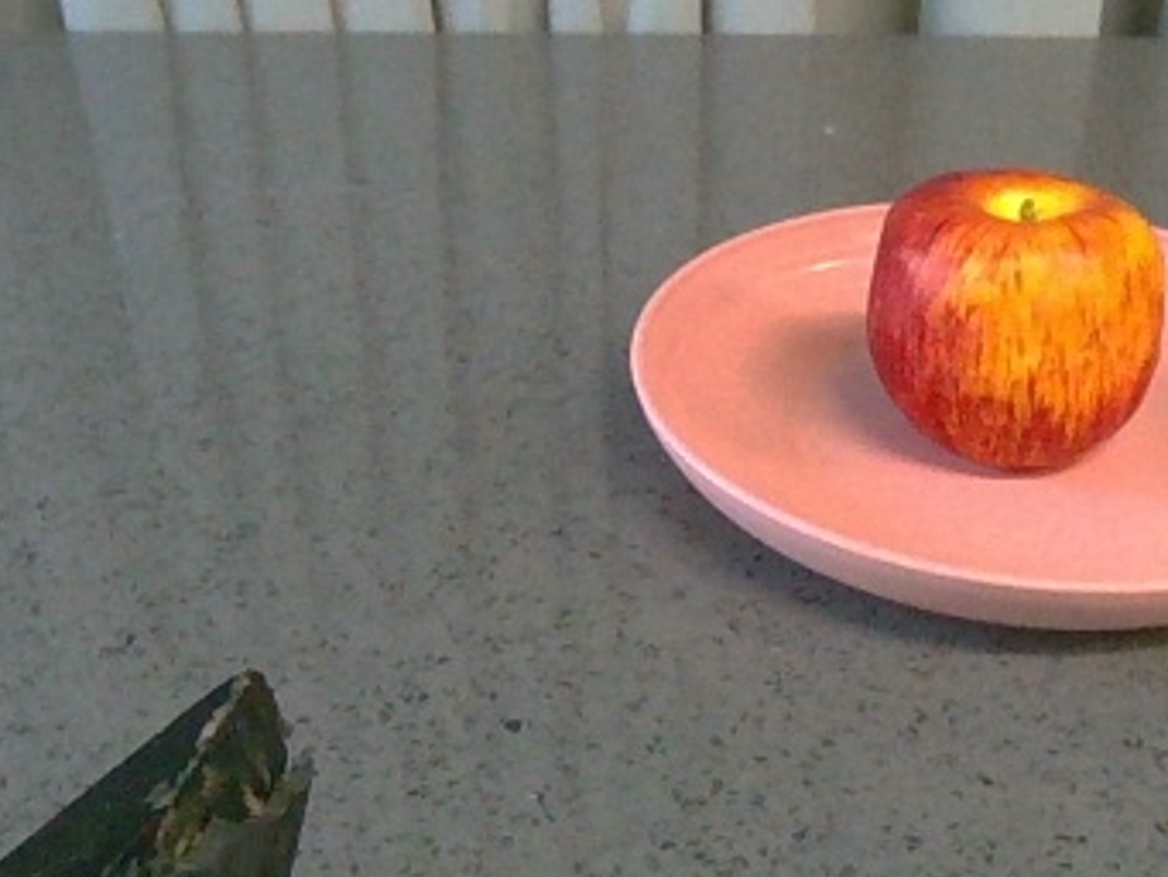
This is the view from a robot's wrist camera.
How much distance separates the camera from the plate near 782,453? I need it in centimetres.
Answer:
Roughly 34.3 cm.
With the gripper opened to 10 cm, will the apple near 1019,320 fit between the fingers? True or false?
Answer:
true
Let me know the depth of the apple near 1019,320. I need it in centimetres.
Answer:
Roughly 30.2 cm from the viewpoint.
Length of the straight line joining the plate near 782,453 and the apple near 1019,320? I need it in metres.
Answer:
I'd say 0.071 m.
